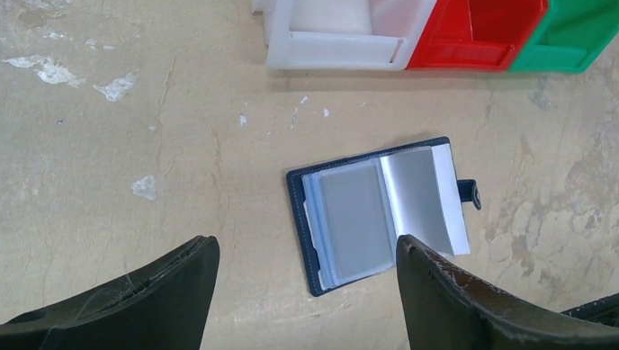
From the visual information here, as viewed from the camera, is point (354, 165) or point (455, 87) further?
point (455, 87)

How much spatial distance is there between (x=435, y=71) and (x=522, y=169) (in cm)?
15.2

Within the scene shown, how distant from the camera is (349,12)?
334 mm

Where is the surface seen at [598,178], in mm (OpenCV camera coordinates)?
(362, 4, 464)

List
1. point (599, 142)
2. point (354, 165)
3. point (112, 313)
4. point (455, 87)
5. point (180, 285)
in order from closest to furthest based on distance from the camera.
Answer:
1. point (112, 313)
2. point (180, 285)
3. point (354, 165)
4. point (455, 87)
5. point (599, 142)

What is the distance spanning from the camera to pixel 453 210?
1.035ft

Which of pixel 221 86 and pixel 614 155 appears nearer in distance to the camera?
pixel 221 86

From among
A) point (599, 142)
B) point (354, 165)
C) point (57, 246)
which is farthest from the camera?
point (599, 142)

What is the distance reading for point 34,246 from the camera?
0.246 m

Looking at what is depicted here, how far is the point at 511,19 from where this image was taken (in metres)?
0.346

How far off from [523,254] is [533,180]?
83 mm

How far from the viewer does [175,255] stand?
0.116 m

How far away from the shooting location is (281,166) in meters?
0.309

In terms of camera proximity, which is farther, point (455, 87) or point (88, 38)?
point (455, 87)

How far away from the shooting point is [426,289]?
0.104 m

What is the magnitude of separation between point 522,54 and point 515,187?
0.140 m

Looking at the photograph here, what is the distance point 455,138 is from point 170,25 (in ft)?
0.894

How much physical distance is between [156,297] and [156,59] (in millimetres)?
225

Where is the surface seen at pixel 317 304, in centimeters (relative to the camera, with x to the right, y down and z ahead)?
(0.6, 10.6, 31.5)

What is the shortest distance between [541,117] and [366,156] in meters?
0.240

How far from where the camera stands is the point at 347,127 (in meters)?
0.333

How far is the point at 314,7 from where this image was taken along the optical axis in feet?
1.057

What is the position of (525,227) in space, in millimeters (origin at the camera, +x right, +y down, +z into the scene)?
(237, 57, 410)
